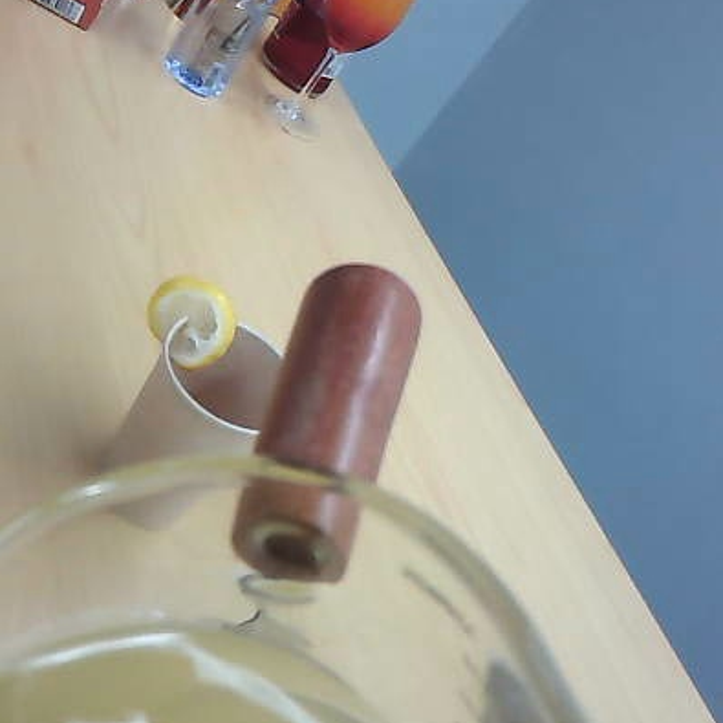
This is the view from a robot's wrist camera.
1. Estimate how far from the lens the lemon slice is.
39.6 centimetres
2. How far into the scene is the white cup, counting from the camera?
43.6 centimetres
